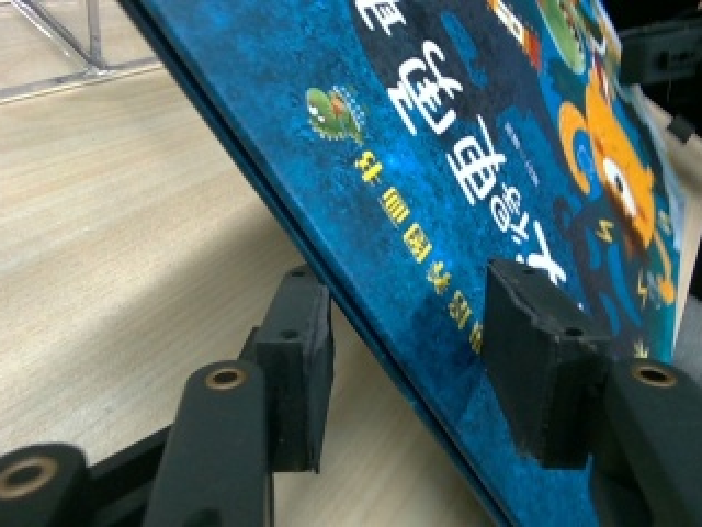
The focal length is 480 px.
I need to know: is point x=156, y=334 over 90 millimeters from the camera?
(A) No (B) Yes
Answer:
(B) Yes
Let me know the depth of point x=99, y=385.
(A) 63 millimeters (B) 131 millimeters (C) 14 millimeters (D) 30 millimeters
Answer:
(B) 131 millimeters
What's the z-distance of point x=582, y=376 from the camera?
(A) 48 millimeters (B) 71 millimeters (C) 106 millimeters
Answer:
(B) 71 millimeters
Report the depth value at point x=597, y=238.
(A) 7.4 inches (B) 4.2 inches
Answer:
(A) 7.4 inches
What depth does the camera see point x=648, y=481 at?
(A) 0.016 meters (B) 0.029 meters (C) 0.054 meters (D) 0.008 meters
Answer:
(C) 0.054 meters
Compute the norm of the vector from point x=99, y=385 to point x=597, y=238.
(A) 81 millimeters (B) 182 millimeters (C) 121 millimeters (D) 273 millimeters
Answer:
(B) 182 millimeters
